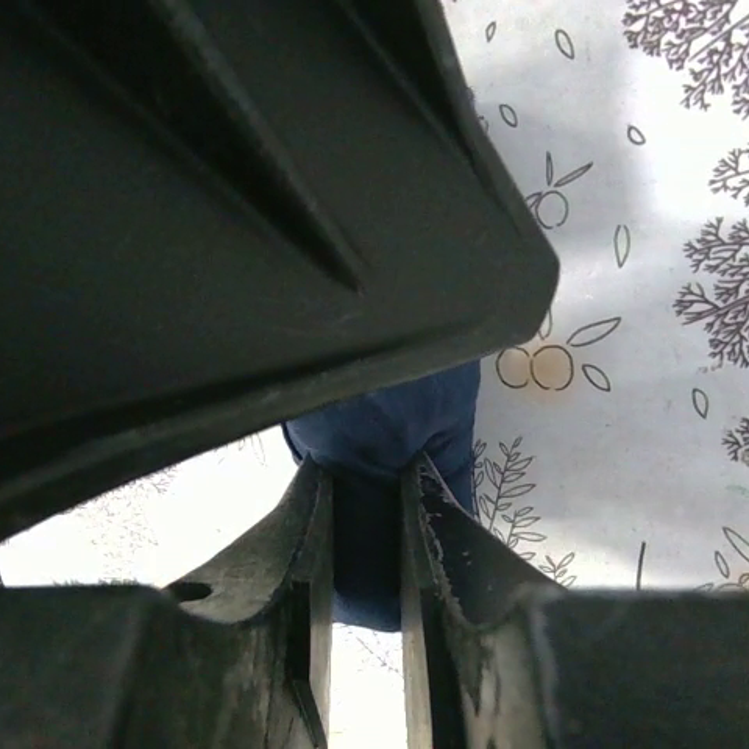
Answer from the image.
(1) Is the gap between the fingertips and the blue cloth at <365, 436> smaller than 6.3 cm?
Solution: yes
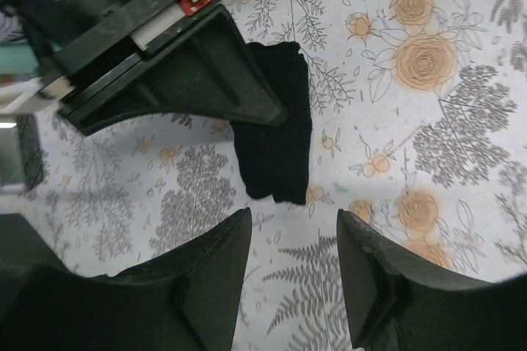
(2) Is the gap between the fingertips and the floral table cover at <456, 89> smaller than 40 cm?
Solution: yes
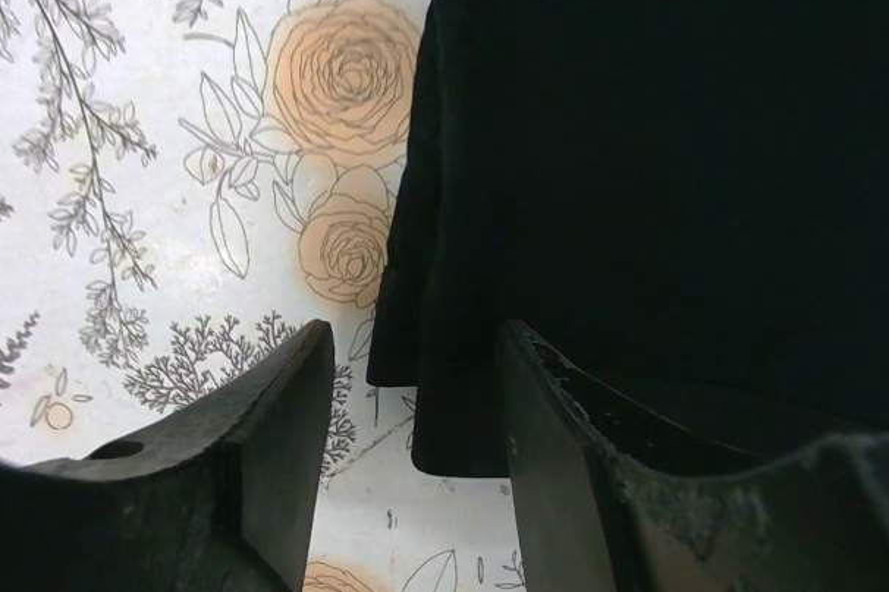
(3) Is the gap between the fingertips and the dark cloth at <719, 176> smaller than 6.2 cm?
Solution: no
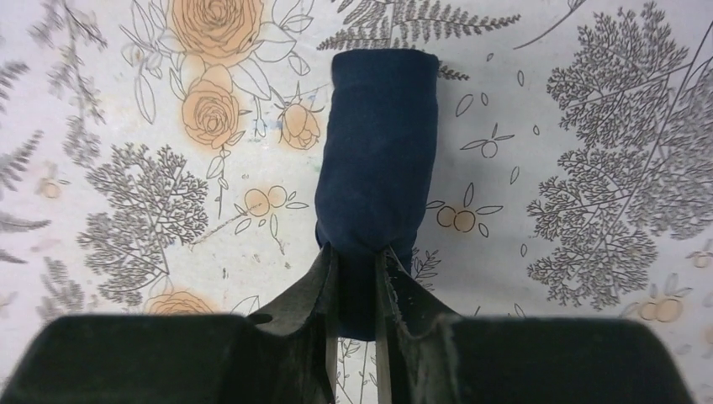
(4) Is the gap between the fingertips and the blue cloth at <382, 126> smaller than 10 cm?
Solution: yes
